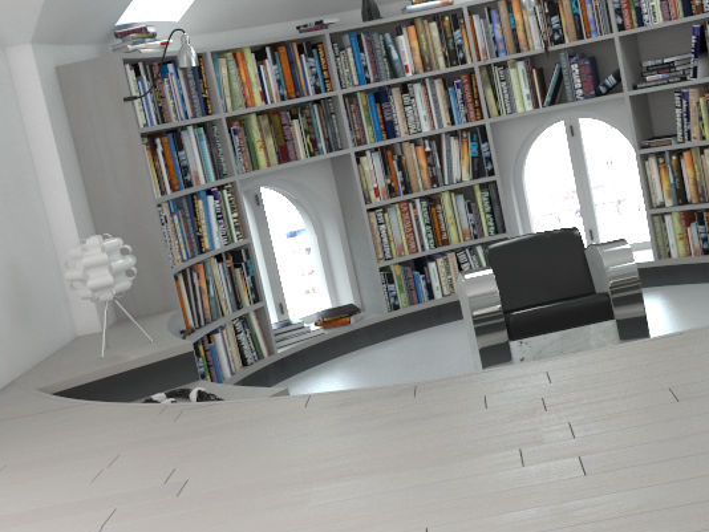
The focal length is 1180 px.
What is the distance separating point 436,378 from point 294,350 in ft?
12.4

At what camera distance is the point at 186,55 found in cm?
607

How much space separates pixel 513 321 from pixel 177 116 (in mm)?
2387

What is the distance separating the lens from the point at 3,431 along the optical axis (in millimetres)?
4188

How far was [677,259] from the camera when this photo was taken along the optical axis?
746cm

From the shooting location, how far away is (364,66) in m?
7.65

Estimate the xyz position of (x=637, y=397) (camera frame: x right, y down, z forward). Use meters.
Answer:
(0.72, 0.33, 2.96)

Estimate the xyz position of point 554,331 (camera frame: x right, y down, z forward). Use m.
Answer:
(0.95, 0.31, 5.55)

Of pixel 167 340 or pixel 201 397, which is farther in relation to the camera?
pixel 167 340

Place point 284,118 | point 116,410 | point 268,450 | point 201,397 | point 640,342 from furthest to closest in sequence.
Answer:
point 284,118 → point 201,397 → point 116,410 → point 640,342 → point 268,450

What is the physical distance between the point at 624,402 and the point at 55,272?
370cm

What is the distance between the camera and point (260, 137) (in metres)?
7.34

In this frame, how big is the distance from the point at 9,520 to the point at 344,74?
16.4ft

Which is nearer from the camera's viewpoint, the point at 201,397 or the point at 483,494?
the point at 483,494

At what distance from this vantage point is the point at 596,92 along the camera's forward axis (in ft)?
24.7

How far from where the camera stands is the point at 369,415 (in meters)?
3.34

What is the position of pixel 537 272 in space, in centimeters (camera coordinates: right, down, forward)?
(93, 3, 598)

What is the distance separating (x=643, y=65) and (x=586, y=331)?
8.47 ft

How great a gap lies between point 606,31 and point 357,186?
1.87 metres

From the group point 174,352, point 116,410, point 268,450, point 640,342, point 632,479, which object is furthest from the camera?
point 174,352

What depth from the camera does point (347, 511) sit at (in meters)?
2.60

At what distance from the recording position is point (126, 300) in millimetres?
6294

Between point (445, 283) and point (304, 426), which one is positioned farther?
point (445, 283)
